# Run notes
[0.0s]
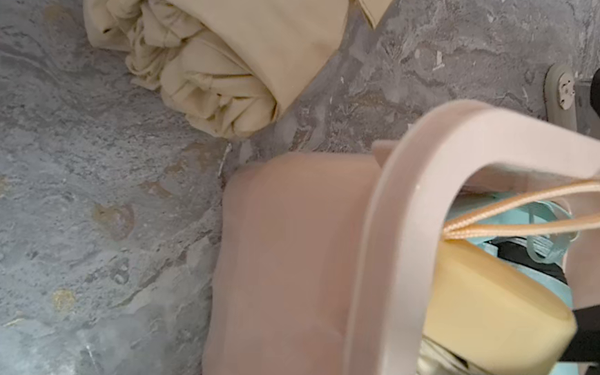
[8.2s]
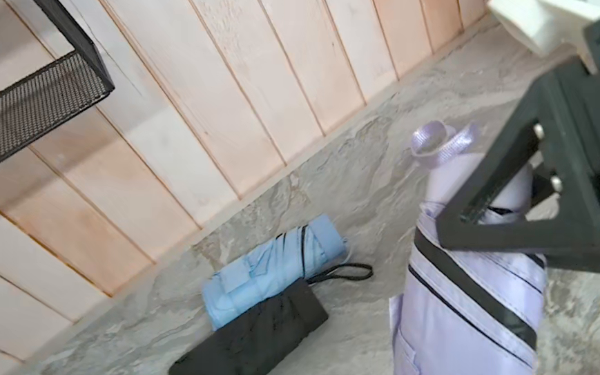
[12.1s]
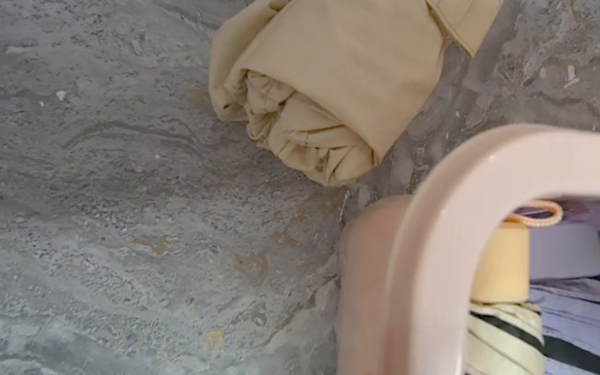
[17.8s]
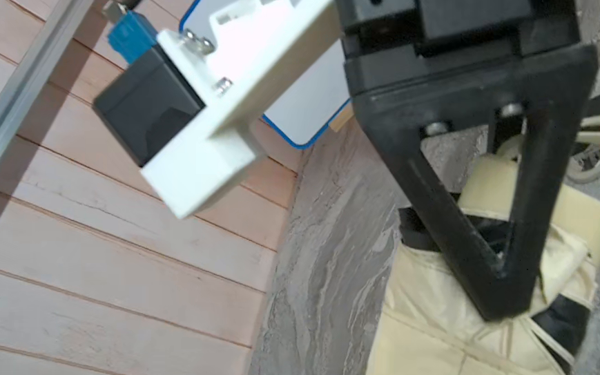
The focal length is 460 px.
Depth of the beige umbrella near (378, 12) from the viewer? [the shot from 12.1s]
16.8cm.
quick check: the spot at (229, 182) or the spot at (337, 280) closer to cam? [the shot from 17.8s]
The spot at (229, 182).
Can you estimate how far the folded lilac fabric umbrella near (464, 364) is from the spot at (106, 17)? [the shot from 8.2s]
46.4cm.
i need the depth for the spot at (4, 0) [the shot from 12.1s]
20.1cm.
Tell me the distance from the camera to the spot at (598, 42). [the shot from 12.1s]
24.3cm.
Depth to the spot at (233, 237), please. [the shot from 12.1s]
21.7cm.
